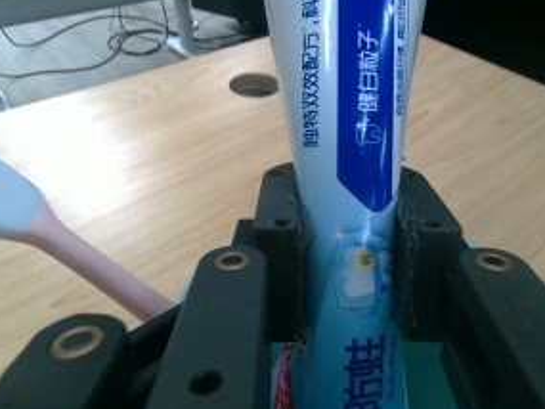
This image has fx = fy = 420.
Depth of pixel (x=305, y=318) from the viewer (millimetres)? Roughly is fine. Return JSON.
Answer:
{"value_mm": 87}
How far does pixel (x=310, y=322) lie from the point of view of this shot (millimetres)? Roughly is fine. Return JSON.
Answer:
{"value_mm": 86}
Looking at this photo, is pixel (x=383, y=44) or pixel (x=217, y=2) farther from where the picture was taken? Return JSON.
Answer:
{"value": "pixel (x=217, y=2)"}
Where along the depth axis is pixel (x=402, y=289), counting from the camera (millimetres)? Roughly is fine. Return JSON.
Answer:
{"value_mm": 82}
How far is pixel (x=188, y=270) from where the picture was taken (millimetres)? Roughly is fine. Return JSON.
Answer:
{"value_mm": 240}
200 millimetres — is pixel (x=190, y=153) closer than that to the camera? Return JSON.
Answer:
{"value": false}
Please estimate how far pixel (x=383, y=44) lies from pixel (x=190, y=153). (in millimetres) Roughly is fine. Return JSON.
Answer:
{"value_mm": 258}
What's the distance between pixel (x=310, y=322) and pixel (x=402, y=289) (millimetres)? Roughly is fine. Return JSON.
Answer:
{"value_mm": 20}
